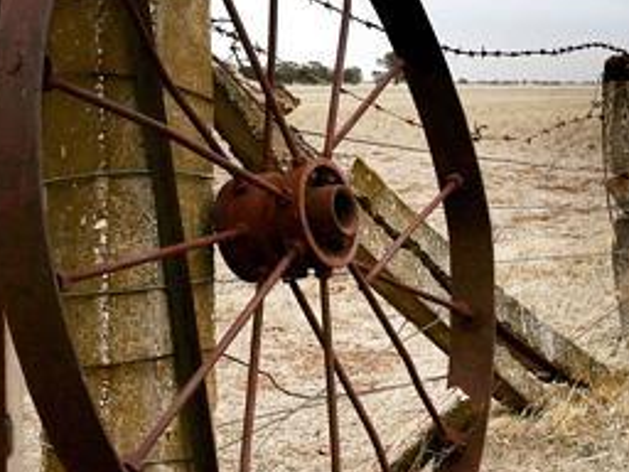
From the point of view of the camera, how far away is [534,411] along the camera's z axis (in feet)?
17.8

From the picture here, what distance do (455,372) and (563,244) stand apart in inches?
308

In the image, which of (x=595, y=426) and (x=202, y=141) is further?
(x=595, y=426)

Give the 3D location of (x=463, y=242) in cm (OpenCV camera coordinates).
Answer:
(56, 2, 461)

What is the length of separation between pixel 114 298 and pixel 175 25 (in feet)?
2.68

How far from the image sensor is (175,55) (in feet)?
11.5

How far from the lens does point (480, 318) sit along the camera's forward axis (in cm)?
460

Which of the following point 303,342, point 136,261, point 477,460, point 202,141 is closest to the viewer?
point 136,261

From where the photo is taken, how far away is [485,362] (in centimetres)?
456

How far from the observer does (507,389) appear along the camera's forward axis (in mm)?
5351

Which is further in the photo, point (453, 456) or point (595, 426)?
point (595, 426)

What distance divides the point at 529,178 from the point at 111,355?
61.2ft

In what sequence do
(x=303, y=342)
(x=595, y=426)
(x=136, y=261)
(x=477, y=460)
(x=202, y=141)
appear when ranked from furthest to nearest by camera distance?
(x=303, y=342) → (x=595, y=426) → (x=477, y=460) → (x=202, y=141) → (x=136, y=261)

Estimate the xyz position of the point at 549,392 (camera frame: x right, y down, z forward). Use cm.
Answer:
(105, 70, 552)

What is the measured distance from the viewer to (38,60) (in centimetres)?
249

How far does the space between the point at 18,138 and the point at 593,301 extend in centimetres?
682

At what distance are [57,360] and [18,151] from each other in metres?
0.44

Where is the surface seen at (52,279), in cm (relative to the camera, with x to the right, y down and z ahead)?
(-54, 9, 244)

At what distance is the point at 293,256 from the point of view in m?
3.40

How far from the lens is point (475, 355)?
4.57 meters

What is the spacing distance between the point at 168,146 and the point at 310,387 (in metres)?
3.75

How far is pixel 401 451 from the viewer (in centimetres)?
448
